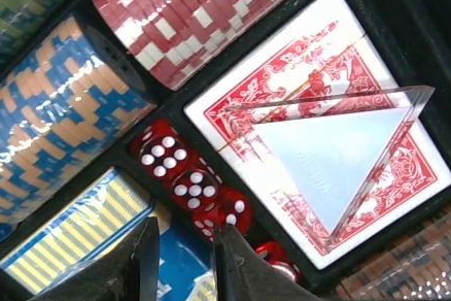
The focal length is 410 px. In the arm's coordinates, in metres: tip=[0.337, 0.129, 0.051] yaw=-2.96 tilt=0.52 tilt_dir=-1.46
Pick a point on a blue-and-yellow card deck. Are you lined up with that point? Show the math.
Blue-and-yellow card deck: at (72, 228)
Going straight down, the gripper lands at: (188, 216)
Gap right in the picture ≈ -0.045 m
Gap up in the picture ≈ -0.002 m
Picture right, in the arm's axes = (cos(yaw), sin(yaw)) = (cos(-2.96), sin(-2.96)) = (-0.984, -0.181)
Picture up, in the arm's axes = (-sin(yaw), cos(yaw)) = (0.181, -0.984)
Move = gap right · picture right + gap up · picture up = -0.045 · (-0.984, -0.181) + (-0.002) · (0.181, -0.984) = (0.044, 0.010) m
Goal = tip + move = (0.337, 0.129) + (0.044, 0.010) = (0.381, 0.139) m
Distance to move = √(0.044² + 0.010²) = 0.045 m
Lined up (within 0.02 m)? 0.045 ≥ 0.02, so no
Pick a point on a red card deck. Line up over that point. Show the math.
Red card deck: at (257, 84)
Going straight down, the gripper lands at: (188, 216)
Gap right in the picture ≈ 0.026 m
Gap up in the picture ≈ 0.051 m
Picture right, in the arm's axes = (cos(yaw), sin(yaw)) = (cos(-2.96), sin(-2.96)) = (-0.984, -0.181)
Picture up, in the arm's axes = (-sin(yaw), cos(yaw)) = (0.181, -0.984)
Move = gap right · picture right + gap up · picture up = 0.026 · (-0.984, -0.181) + 0.051 · (0.181, -0.984) = (-0.016, -0.055) m
Goal = tip + move = (0.337, 0.129) + (-0.016, -0.055) = (0.321, 0.074) m
Distance to move = √((-0.016)² + (-0.055)²) = 0.057 m
Lined up before the move (within 0.02 m)? 0.057 ≥ 0.02, so no
